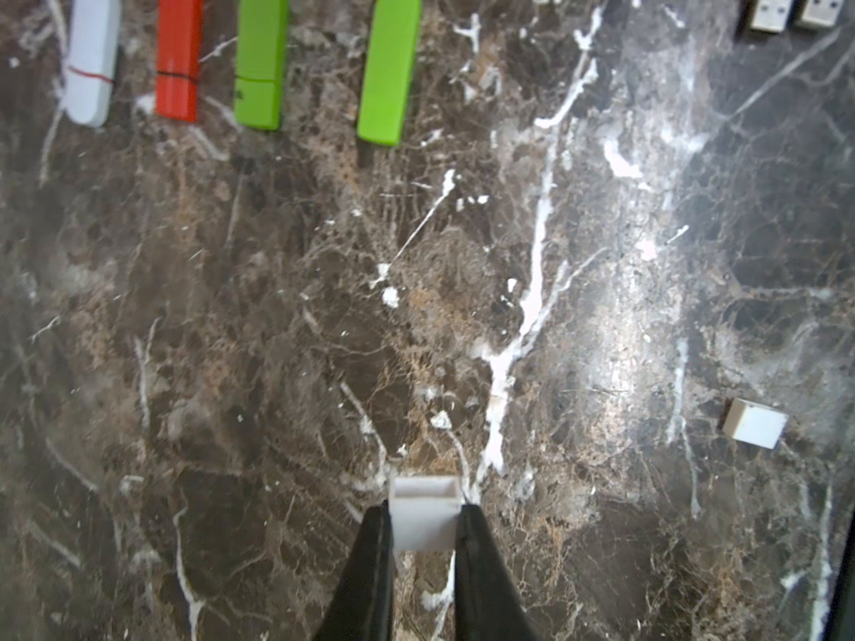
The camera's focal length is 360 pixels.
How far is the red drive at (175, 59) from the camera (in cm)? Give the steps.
Actual span ~ 1.8 cm
Opposite edges: (157, 59), (198, 60)
Span in pixels = sqrt((198 - 157)**2 + (60 - 59)**2) = 41 px
Depth = focal length * actual span / span in pixels = 360 * 1.8 / 41 = 15.8 cm
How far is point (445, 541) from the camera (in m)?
0.097
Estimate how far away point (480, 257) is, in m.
0.168
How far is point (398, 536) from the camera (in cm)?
9.7
